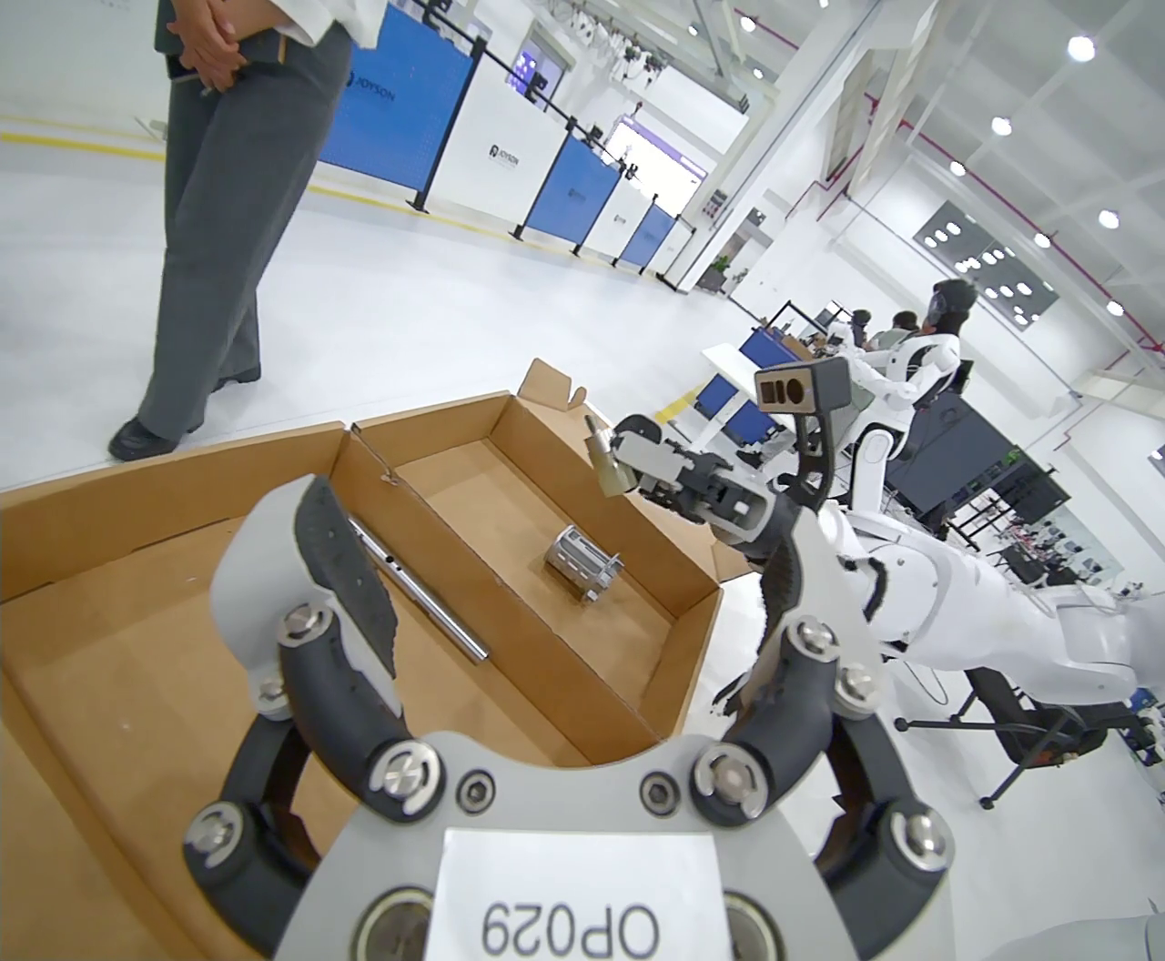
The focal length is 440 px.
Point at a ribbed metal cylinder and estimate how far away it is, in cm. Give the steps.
Location: (582, 565)
Edge pixels: (552, 542), (609, 585)
Size in pixels = sqrt((609 - 552)**2 + (585 - 542)**2) = 71 px
True size ~ 6.5 cm
Depth = focal length * true size / size in pixels = 440 * 6.5 / 71 = 40.3 cm
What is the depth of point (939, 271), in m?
5.17
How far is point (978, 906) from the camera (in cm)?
137.3
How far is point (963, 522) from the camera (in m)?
5.12
